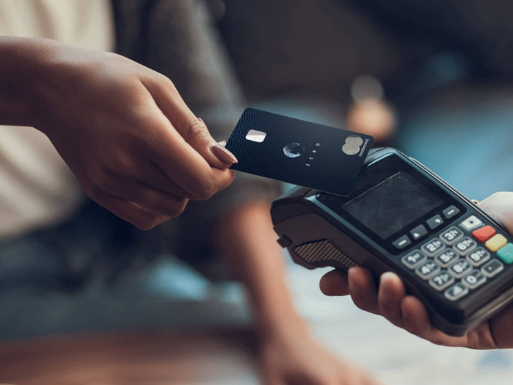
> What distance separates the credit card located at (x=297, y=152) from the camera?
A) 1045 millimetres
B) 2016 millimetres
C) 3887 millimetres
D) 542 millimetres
D)
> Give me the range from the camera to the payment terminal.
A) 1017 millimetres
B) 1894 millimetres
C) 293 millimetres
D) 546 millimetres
D)
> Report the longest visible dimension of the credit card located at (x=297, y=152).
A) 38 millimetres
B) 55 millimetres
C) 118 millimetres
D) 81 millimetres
D)
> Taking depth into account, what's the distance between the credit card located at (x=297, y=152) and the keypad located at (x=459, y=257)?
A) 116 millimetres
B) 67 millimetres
A)
